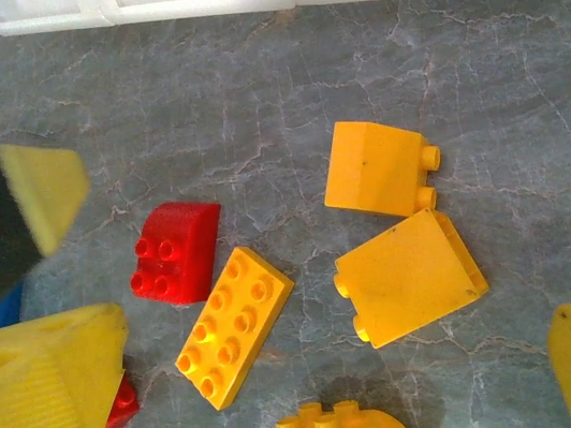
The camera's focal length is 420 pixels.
The yellow brick @ column 414, row 272 — how wide is it in reality? Tell me briefly.
Answer: The yellow brick @ column 414, row 272 is approximately 31 mm in width.
What size is the yellow lego @ column 240, row 312 along its longest edge? Tell me briefly.
Answer: In real life, the yellow lego @ column 240, row 312 is about 62 mm long.
distance from camera to the yellow lego @ column 240, row 312? Tell me briefly.
Answer: The yellow lego @ column 240, row 312 is at a depth of 179 mm.
